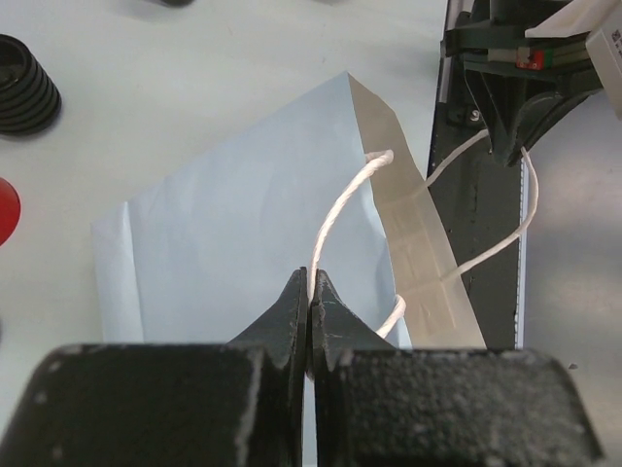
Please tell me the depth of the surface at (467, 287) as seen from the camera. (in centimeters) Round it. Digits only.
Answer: 44
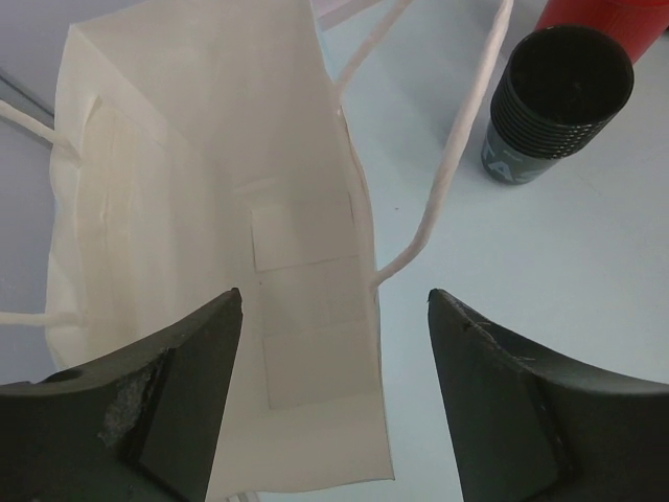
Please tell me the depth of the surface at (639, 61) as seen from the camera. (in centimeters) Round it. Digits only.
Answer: 45
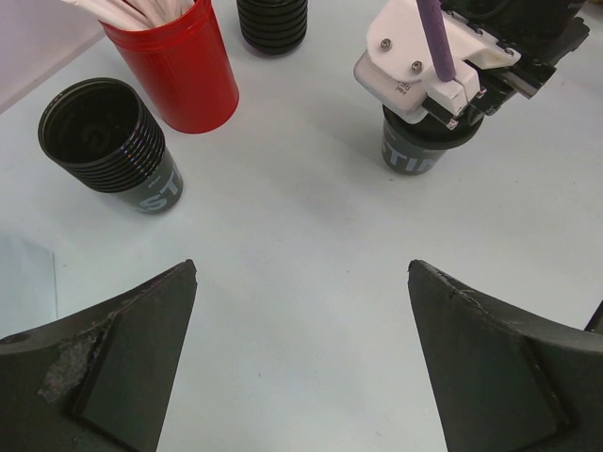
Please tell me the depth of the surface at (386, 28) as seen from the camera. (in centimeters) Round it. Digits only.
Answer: 18
